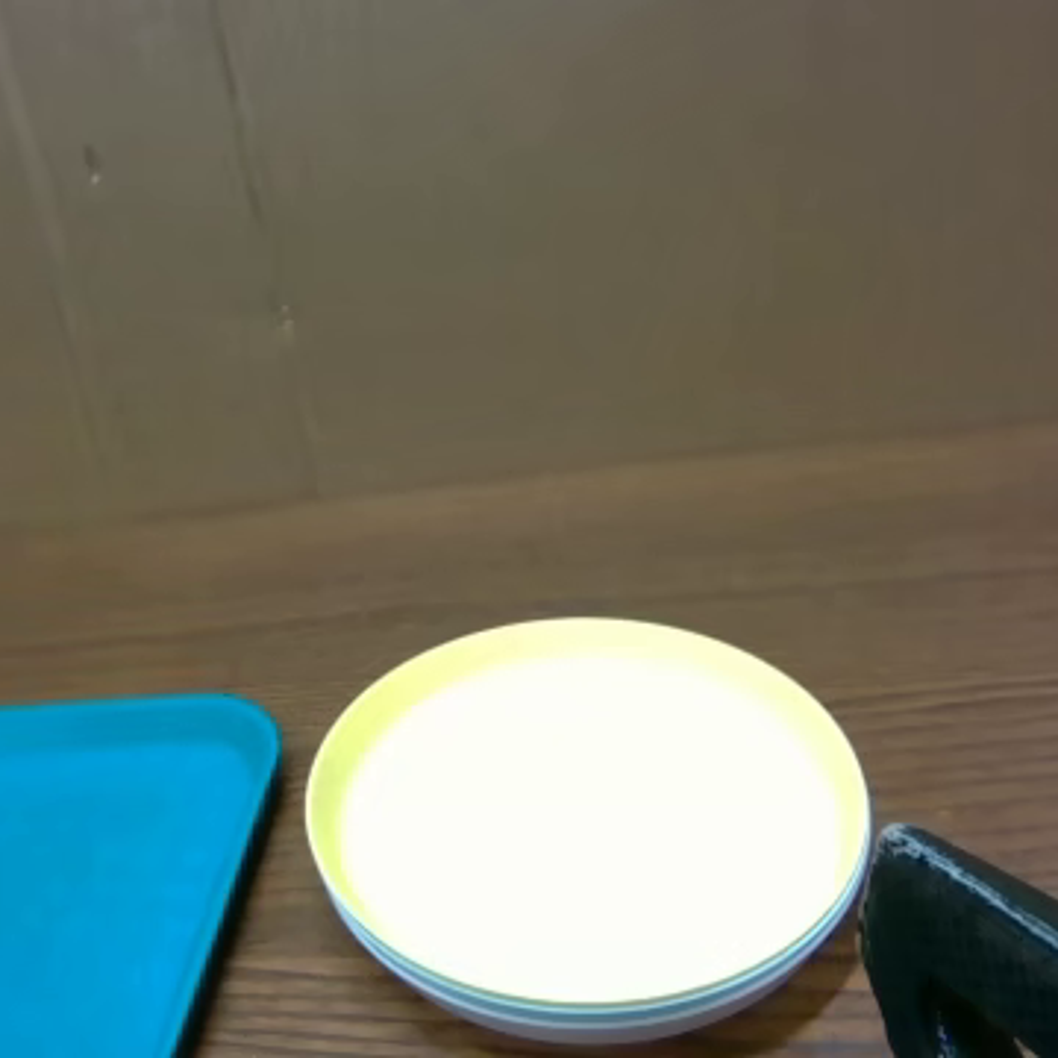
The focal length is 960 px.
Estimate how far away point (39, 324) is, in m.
0.63
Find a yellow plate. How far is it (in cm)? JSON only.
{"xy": [592, 797], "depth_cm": 33.7}
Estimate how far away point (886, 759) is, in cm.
34.1
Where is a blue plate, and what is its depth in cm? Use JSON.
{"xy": [95, 797], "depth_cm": 39.8}
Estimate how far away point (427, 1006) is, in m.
0.29
